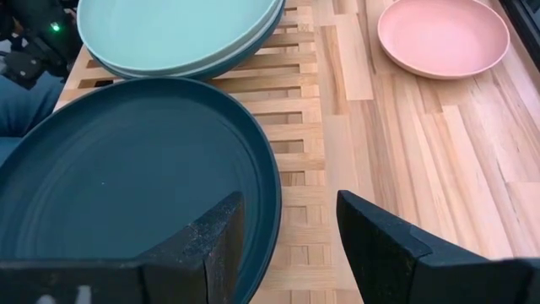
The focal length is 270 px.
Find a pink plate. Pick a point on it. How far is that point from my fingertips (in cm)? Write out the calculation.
Where the fingertips would meet: at (295, 199), depth ~ 10.9 cm
Pink plate: at (445, 37), depth ~ 47.1 cm
Ahead = object depth - fingertip depth = 47.1 - 10.9 = 36.2 cm
Right of the fingertips ~ 29.6 cm
Down from the fingertips ~ -21.9 cm
Distance = sqrt(ahead**2 + right**2 + down**2) = sqrt(36.2**2 + 29.6**2 + (-21.9)**2) = 51.6 cm
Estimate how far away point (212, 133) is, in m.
0.20
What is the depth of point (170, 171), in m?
0.20
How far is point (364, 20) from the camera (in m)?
0.51
